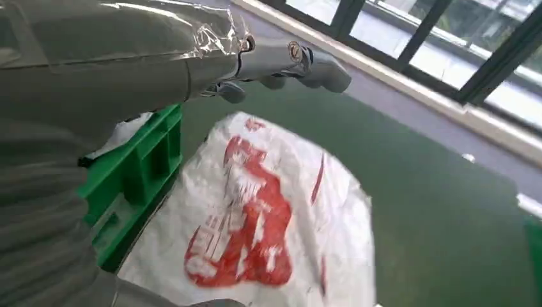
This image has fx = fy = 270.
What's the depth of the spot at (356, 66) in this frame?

It's 2.27 meters away.

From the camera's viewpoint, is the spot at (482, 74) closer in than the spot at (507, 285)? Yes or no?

no

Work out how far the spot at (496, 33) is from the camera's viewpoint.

1.97 meters or so.

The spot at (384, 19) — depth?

The camera is 2.27 meters from the spot at (384, 19).

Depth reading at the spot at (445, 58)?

2.20 meters from the camera.

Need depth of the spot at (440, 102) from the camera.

Around 2.15 meters.

